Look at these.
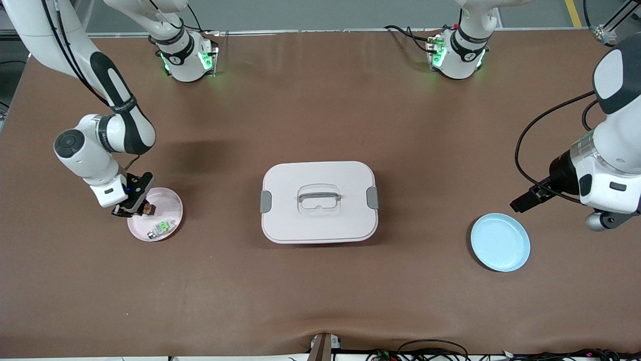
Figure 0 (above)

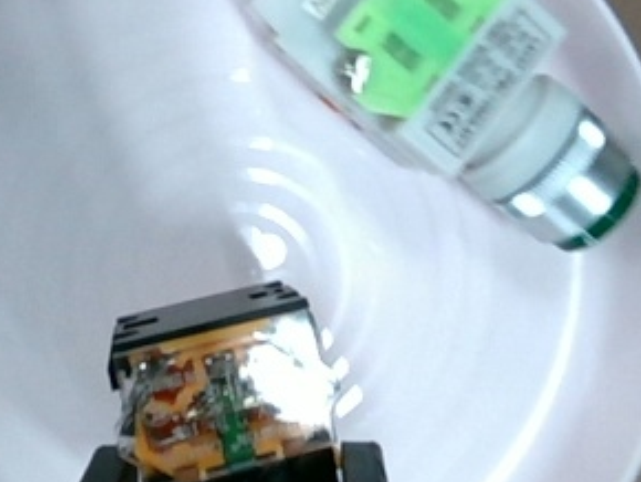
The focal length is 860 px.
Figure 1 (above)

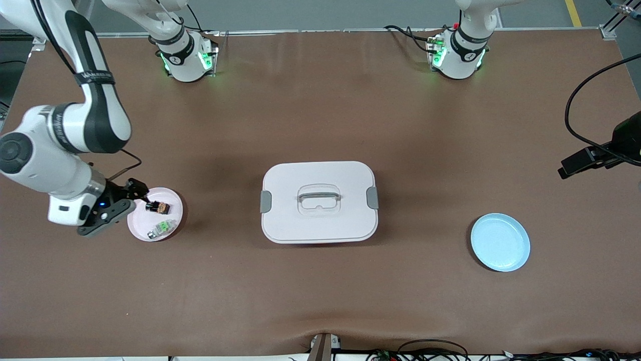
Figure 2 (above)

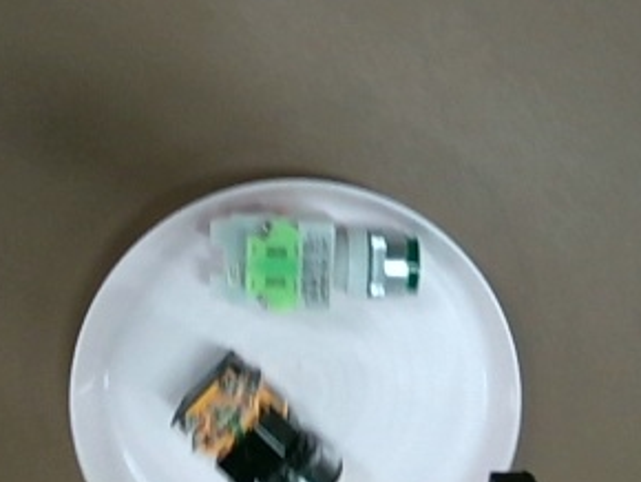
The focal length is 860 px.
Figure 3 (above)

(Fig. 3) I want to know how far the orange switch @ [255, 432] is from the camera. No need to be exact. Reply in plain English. 343mm or so.
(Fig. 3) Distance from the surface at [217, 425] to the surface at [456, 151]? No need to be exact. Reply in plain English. Around 148mm, point to point.
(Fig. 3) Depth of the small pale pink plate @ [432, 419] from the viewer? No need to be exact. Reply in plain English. 371mm, roughly.
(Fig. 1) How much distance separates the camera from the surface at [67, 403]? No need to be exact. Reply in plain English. About 177mm from the camera.
